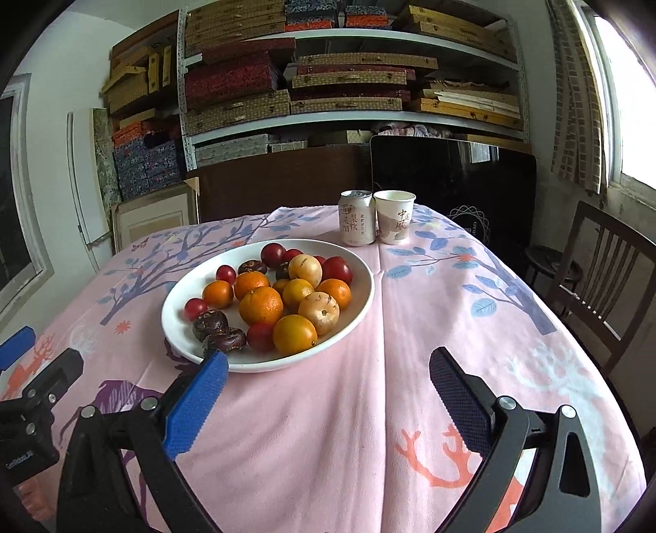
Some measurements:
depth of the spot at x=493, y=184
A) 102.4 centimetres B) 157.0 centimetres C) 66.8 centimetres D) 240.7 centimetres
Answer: A
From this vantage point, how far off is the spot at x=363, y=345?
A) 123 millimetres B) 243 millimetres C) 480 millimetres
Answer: B
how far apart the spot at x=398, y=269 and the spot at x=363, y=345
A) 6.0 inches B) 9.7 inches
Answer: A
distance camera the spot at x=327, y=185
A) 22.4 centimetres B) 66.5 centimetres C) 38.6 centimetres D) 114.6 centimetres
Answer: D
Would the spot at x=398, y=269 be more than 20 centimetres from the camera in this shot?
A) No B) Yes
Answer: B
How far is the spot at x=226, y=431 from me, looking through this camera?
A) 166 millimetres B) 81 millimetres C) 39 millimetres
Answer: A
